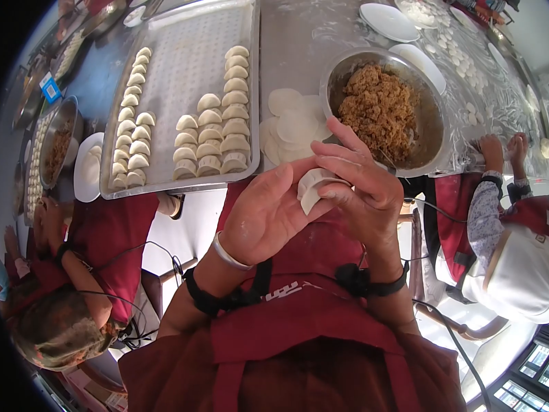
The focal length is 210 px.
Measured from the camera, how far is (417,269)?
56.6 centimetres

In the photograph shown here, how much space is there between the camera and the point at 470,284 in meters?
0.332

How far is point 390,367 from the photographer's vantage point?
0.148 metres

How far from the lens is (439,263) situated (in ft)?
1.477

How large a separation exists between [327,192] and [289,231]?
0.225 feet

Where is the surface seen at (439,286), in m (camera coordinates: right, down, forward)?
(0.514, 0.261, 0.485)

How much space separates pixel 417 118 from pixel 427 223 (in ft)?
1.101

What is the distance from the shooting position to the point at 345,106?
0.365m

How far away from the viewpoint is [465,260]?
361mm

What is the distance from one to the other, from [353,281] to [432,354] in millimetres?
162

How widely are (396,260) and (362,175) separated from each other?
0.428ft

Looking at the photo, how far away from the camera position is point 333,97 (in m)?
0.383

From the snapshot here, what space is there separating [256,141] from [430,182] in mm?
550

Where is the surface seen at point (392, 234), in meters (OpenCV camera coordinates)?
(0.130, 0.033, 0.209)

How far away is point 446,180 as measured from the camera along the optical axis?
469 millimetres

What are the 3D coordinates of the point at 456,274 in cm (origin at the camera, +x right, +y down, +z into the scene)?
(48.2, 18.8, 39.1)

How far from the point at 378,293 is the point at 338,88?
1.316ft

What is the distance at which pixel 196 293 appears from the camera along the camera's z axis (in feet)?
0.826
